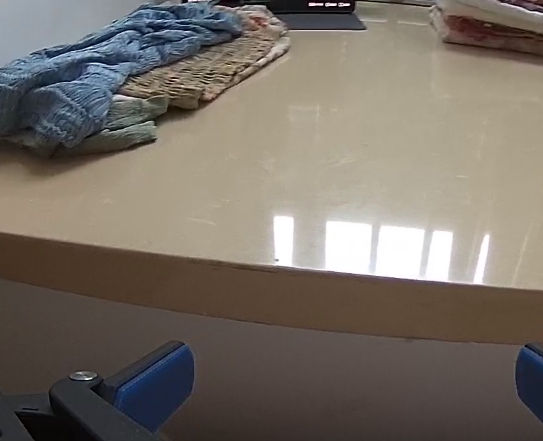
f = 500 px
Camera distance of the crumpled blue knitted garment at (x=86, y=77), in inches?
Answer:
The camera is 14.8 inches from the crumpled blue knitted garment at (x=86, y=77).
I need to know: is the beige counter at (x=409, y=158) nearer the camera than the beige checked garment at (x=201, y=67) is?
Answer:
Yep.
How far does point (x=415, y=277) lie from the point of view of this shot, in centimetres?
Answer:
Maybe 23.8 centimetres.
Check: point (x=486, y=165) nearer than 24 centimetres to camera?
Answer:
Nope.
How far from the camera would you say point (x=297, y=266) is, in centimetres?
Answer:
Point (x=297, y=266) sits about 25.0 centimetres away.
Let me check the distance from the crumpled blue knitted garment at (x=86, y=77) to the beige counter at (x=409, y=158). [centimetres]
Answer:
Straight line: 26.1 centimetres.
